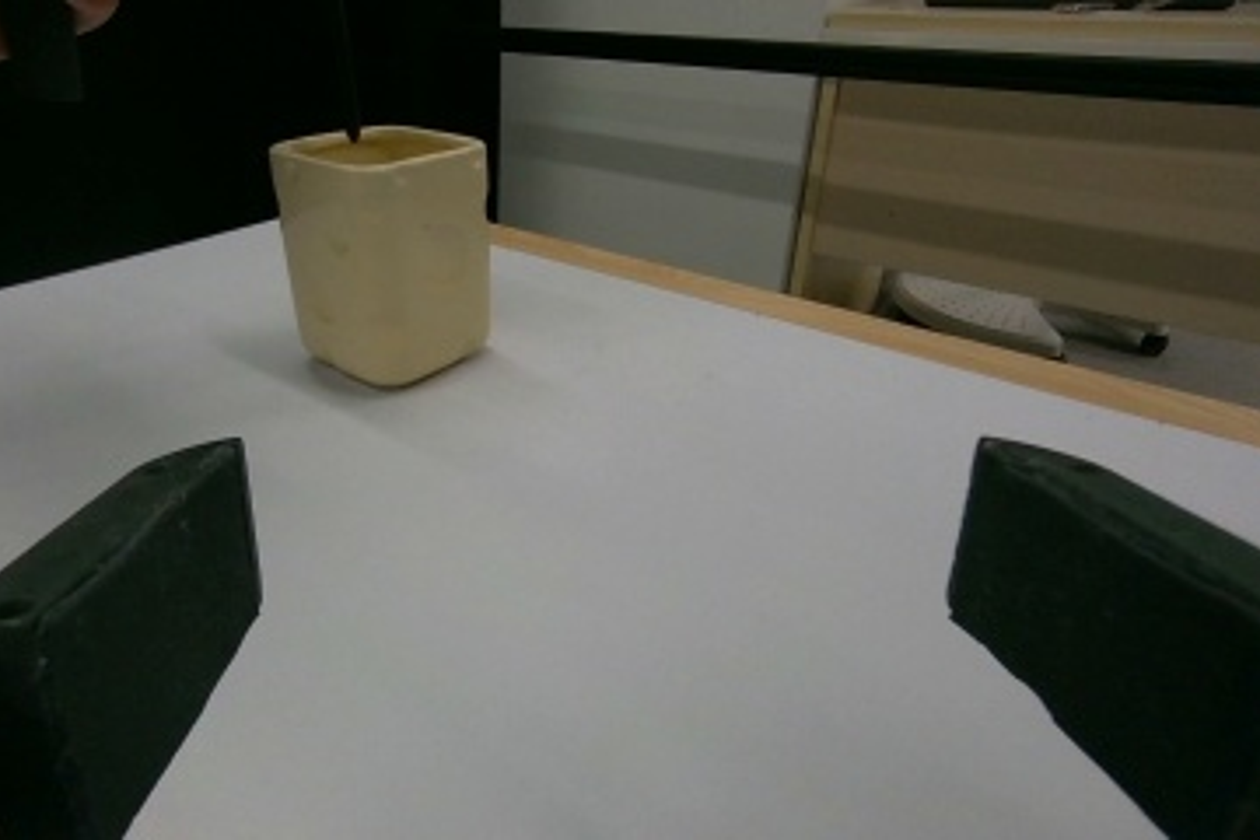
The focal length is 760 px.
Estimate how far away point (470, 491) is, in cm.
30.4
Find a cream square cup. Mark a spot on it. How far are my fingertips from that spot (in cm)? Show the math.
Where the fingertips would meet: at (596, 477), depth ≈ 11.2 cm
Cream square cup: at (383, 197), depth ≈ 32.3 cm
Ahead = object depth - fingertip depth = 32.3 - 11.2 = 21.1 cm
Right of the fingertips ≈ -7.4 cm
Down from the fingertips ≈ -10.4 cm
Distance = sqrt(ahead^2 + right^2 + down^2) = sqrt(21.1^2 + (-7.4)^2 + (-10.4)^2) = 24.7 cm
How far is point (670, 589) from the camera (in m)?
0.257
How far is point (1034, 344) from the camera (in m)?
1.665
